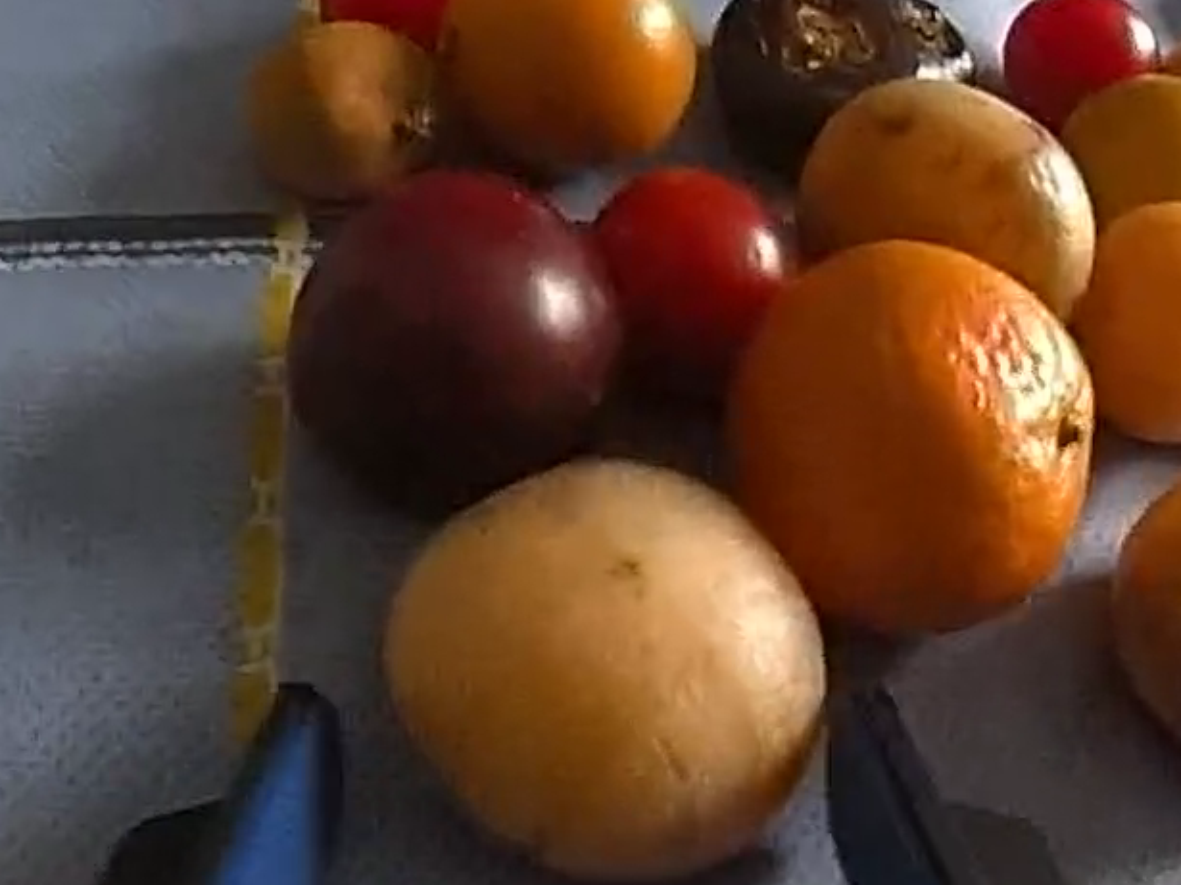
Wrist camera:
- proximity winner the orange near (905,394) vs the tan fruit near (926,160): The orange
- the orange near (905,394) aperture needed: 1.7 in
